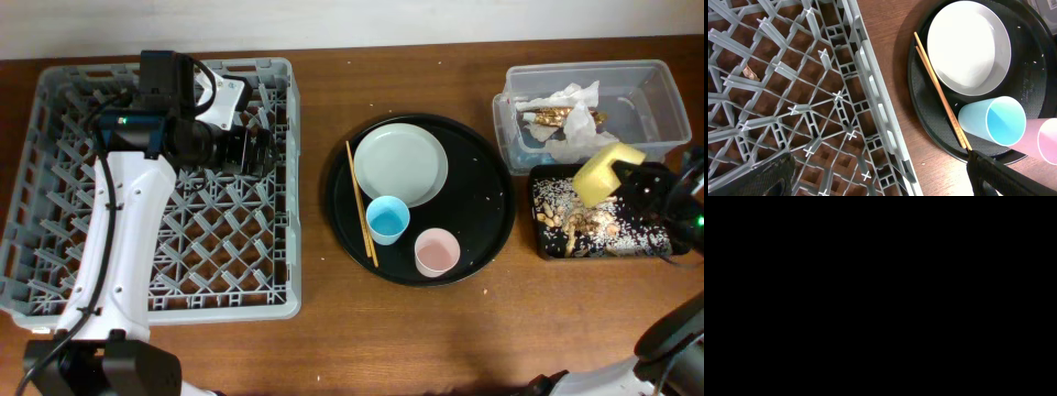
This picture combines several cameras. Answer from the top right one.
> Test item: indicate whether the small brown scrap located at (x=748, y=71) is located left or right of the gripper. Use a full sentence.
Horizontally, the small brown scrap located at (x=748, y=71) is offset from the gripper to the left.
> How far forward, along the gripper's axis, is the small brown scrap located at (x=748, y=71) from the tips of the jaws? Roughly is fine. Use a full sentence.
Measured along the approach axis, the fingertips are short of the small brown scrap located at (x=748, y=71) by 19 cm.
